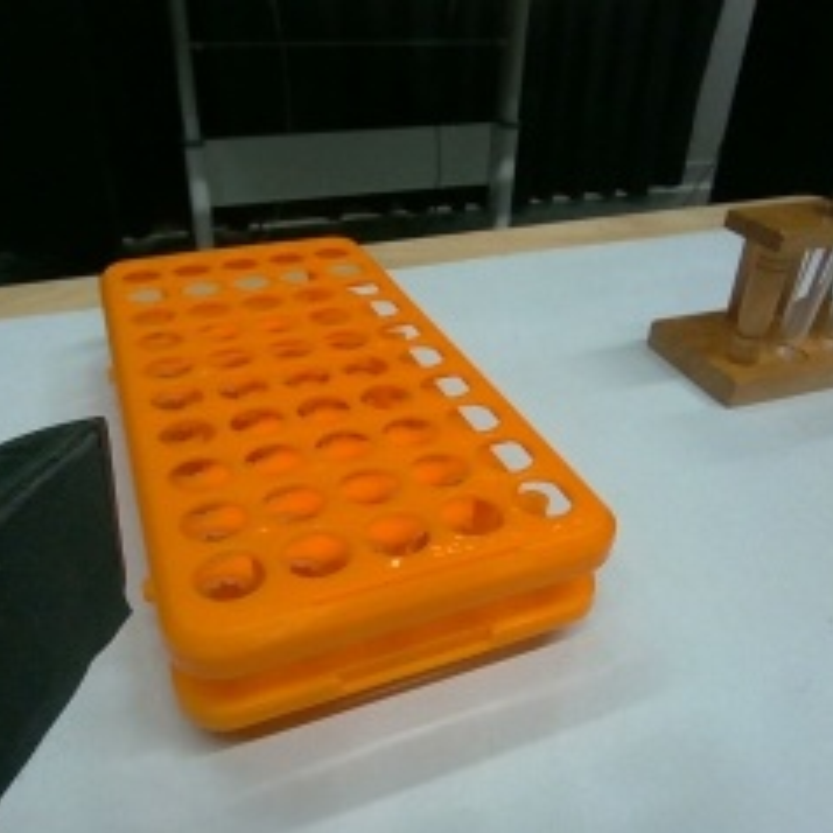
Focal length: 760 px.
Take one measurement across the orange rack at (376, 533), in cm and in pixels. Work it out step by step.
Physical size ≈ 12.3 cm
Edges: (141, 505), (514, 409)
Apparent size = √((514 - 141)² + (505 - 409)²) = 385 px
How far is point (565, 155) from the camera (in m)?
2.465
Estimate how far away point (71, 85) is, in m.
1.471
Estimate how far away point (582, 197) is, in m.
2.582
